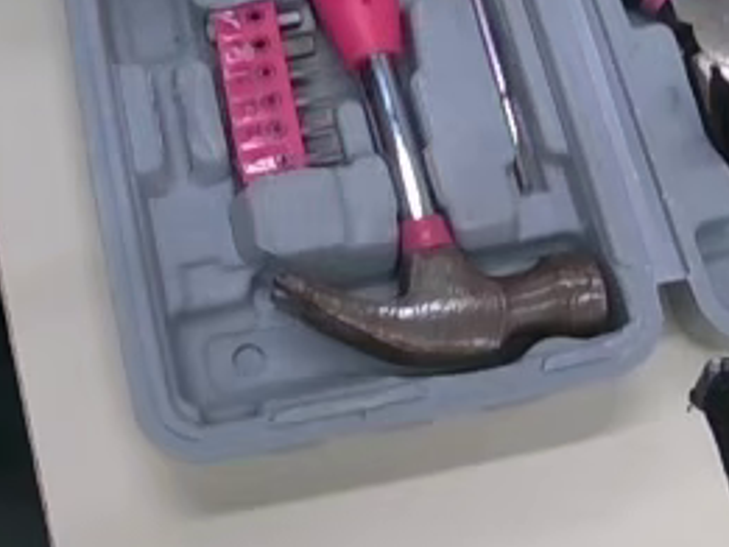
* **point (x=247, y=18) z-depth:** 272 millimeters
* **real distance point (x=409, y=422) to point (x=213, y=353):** 48 millimeters
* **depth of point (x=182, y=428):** 237 millimeters
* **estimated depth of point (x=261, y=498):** 247 millimeters
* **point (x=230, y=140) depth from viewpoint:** 268 millimeters
